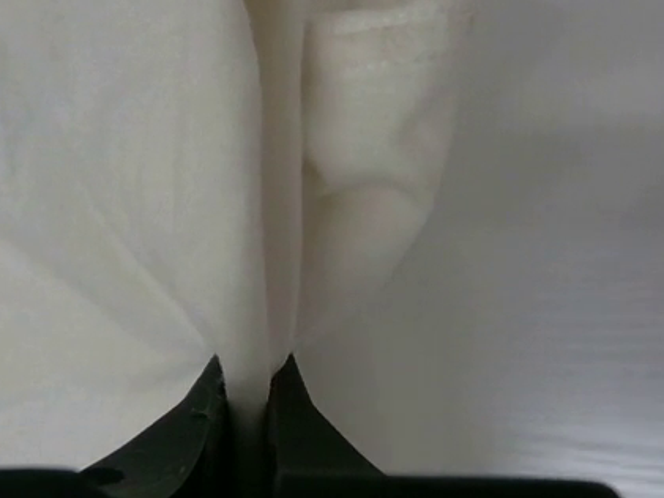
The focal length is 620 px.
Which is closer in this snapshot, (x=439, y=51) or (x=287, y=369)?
(x=287, y=369)

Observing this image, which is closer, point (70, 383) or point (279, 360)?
point (279, 360)

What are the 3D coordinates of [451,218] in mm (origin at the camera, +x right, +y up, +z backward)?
(38, 10, -202)

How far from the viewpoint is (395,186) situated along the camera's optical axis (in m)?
0.165

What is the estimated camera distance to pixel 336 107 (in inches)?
6.09

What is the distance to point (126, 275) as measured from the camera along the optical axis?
0.202 metres

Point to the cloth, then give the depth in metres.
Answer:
[48,193], 0.202 metres

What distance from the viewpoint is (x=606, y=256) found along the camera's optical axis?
0.197 m

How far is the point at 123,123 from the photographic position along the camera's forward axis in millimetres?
179

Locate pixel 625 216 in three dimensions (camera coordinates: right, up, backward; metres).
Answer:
(0.088, 0.009, -0.194)

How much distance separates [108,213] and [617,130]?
158 millimetres

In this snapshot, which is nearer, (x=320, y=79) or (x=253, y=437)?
(x=253, y=437)

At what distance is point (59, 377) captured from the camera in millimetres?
223

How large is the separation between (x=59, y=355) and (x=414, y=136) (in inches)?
6.01

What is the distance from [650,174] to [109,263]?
17.1 cm

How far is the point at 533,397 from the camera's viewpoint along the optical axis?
0.209 metres

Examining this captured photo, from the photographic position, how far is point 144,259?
0.634 ft

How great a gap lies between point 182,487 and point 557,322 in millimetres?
163
